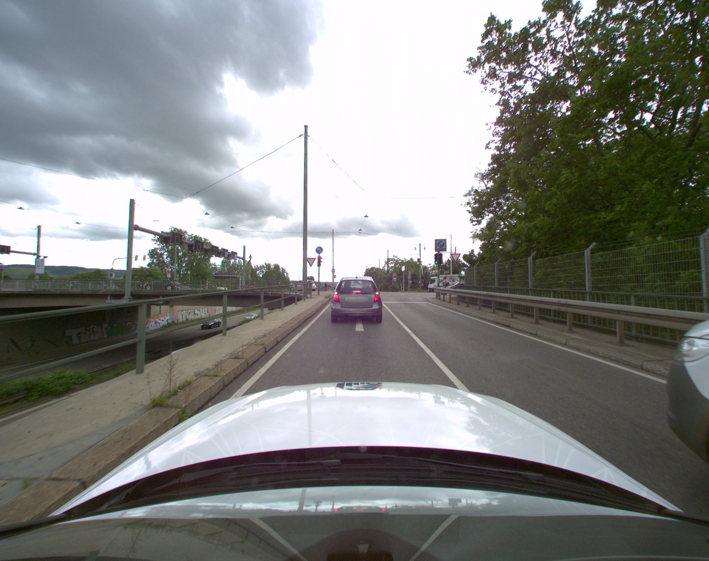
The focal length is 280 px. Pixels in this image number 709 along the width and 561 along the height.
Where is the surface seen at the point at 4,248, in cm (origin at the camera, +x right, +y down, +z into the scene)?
(-5084, -460, 4093)

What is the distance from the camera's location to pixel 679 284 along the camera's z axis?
5823mm

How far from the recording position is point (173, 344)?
116 ft

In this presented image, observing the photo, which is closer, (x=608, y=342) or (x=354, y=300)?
(x=608, y=342)

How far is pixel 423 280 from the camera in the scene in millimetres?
60355

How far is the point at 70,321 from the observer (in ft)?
110

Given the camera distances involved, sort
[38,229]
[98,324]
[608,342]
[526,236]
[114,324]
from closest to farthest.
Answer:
[608,342] < [526,236] < [98,324] < [114,324] < [38,229]

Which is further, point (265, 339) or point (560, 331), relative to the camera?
point (560, 331)

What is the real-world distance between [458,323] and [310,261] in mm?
15031

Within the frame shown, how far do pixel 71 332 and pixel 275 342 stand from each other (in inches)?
1660

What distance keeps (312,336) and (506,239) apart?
551 inches

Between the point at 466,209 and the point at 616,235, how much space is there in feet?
34.3

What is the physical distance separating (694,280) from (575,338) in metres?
2.19

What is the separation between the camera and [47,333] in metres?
31.0

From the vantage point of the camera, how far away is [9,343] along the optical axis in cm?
2752

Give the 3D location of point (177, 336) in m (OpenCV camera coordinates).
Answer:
(-26.30, 8.16, 41.91)

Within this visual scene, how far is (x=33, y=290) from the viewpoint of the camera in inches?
1041

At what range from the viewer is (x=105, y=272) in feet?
185

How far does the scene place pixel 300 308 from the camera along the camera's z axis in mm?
12122

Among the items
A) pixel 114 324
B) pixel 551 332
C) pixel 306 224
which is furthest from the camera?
pixel 114 324

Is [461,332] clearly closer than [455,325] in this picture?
Yes

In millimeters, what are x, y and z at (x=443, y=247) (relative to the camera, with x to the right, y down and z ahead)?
(7075, -2575, 22277)

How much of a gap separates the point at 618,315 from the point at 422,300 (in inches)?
586
